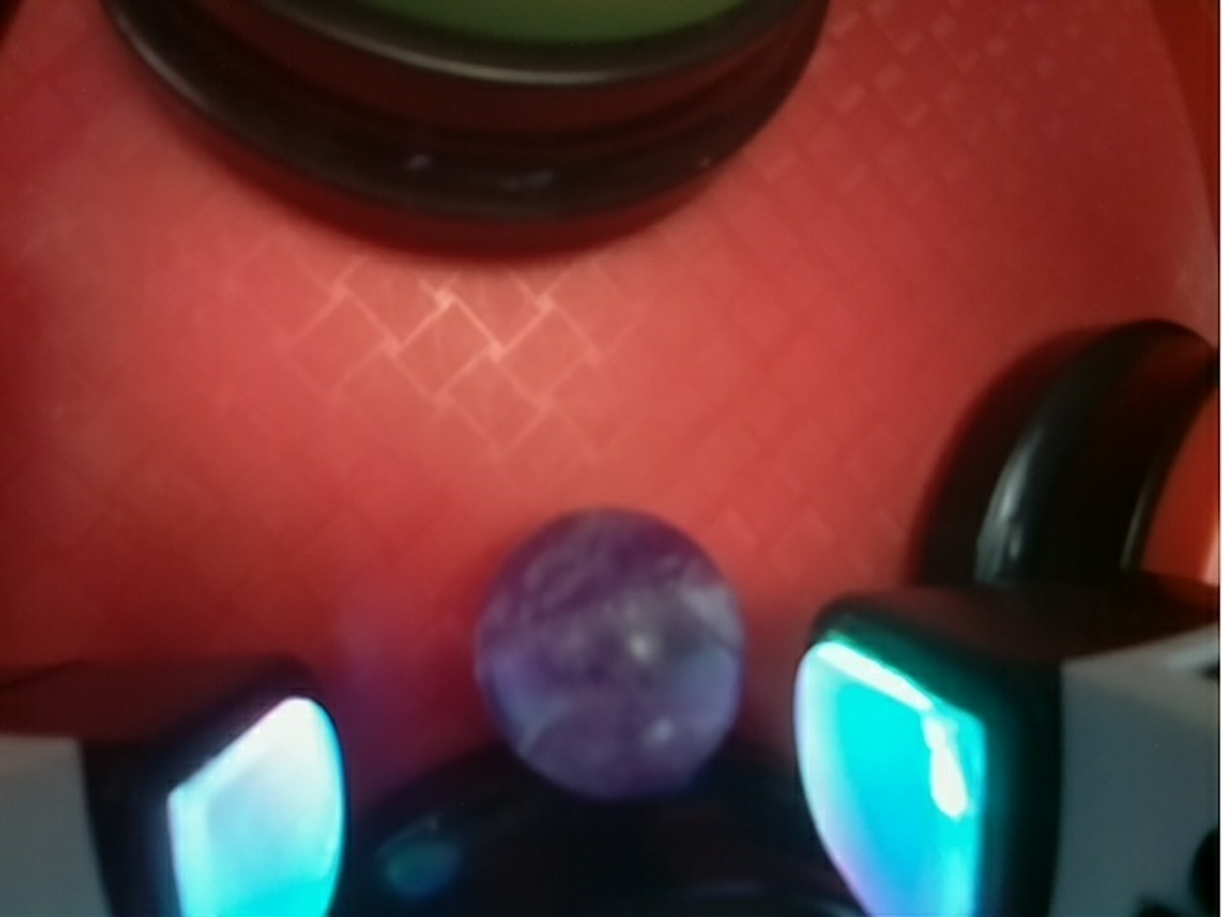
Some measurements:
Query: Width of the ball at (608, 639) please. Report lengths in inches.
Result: Just about 1.0 inches.
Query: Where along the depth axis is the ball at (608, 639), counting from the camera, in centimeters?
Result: Looks like 5.1 centimeters.
